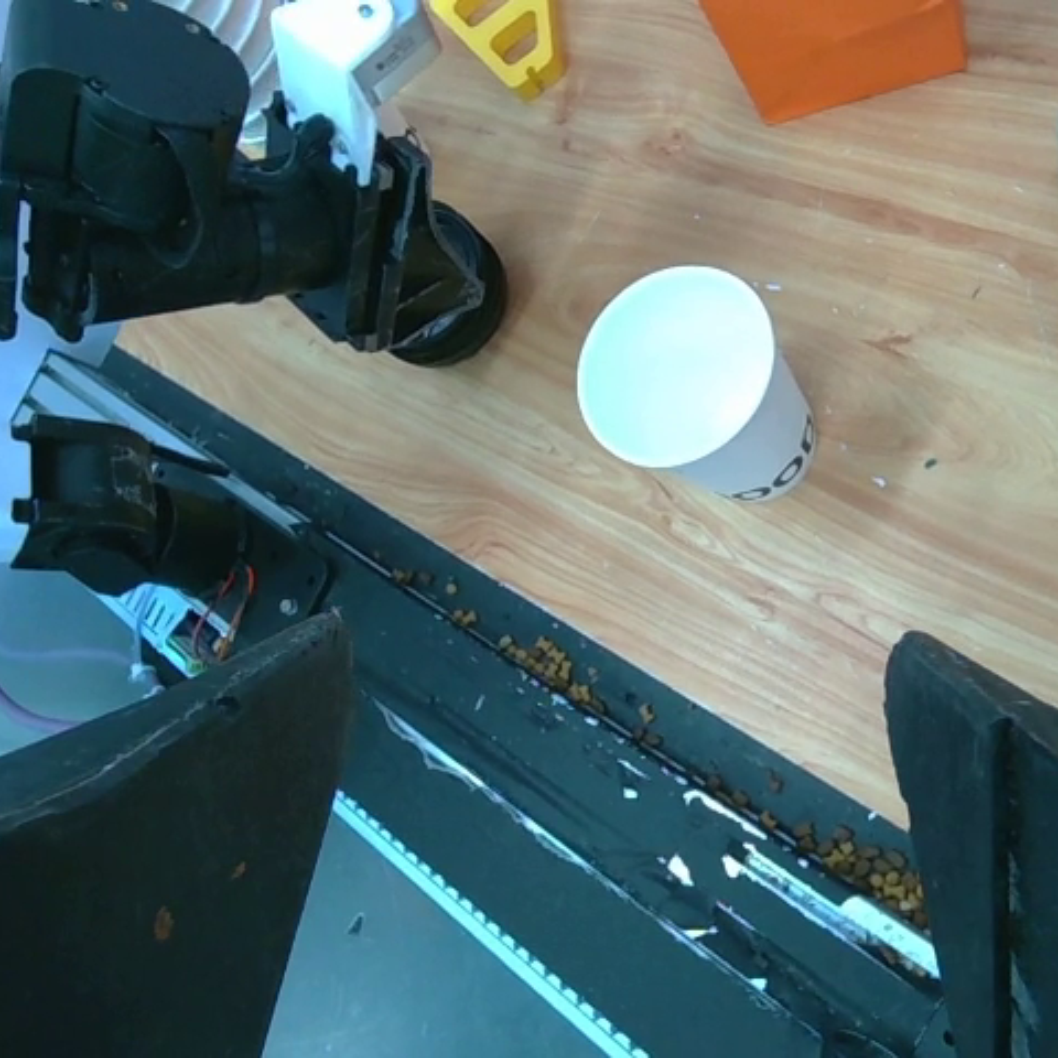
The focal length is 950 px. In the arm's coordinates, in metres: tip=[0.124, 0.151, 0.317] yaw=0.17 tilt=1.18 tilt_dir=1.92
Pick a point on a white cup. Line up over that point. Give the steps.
White cup: pixel (693, 402)
Going straight down, the gripper lands at: (934, 731)
Gap right in the picture ≈ -0.068 m
Gap up in the picture ≈ 0.128 m
Picture right, in the arm's axes = (cos(yaw), sin(yaw)) = (cos(0.17), sin(0.17)) = (0.986, 0.169)
Picture up, in the arm's axes = (-sin(yaw), cos(yaw)) = (-0.169, 0.986)
Move = gap right × picture right + gap up × picture up = -0.068 × (0.986, 0.169) + 0.128 × (-0.169, 0.986) = (-0.089, 0.115) m
New position = tip + move = (0.124, 0.151) + (-0.089, 0.115) = (0.035, 0.266) m
Distance to move = √((-0.089)² + 0.115²) = 0.145 m
Lined up to begin with (within 0.02 m)? 0.145 ≥ 0.02, so no
